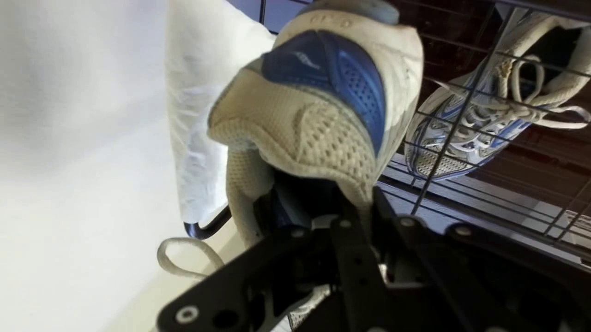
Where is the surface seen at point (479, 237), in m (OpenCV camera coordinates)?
(0.062, 0.024, 0.116)

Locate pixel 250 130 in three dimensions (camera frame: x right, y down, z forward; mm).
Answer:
(-18, -15, 129)

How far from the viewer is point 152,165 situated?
737 millimetres

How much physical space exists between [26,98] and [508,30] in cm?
58.0

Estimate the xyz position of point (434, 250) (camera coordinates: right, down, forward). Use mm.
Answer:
(41, 25, 102)

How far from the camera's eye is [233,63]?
0.857 ft

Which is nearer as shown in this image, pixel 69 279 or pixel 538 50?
pixel 538 50

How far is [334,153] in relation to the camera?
0.129m

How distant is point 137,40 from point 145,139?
0.195 meters

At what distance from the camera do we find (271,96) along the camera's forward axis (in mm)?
131

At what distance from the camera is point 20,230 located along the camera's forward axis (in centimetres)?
51.2

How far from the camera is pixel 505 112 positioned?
0.315 meters

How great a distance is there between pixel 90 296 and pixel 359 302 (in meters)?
0.817

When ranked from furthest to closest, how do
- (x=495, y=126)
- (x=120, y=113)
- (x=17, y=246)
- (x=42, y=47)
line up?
1. (x=120, y=113)
2. (x=17, y=246)
3. (x=42, y=47)
4. (x=495, y=126)

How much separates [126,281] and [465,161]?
78.2 centimetres

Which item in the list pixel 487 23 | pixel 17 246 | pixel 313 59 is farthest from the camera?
pixel 17 246

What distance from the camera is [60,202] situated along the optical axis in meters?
0.559

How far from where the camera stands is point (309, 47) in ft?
0.460

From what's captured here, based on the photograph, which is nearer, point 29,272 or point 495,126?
point 495,126

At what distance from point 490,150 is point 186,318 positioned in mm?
402

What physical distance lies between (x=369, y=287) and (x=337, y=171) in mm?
53

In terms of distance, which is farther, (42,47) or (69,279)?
(69,279)

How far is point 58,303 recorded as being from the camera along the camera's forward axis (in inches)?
25.20
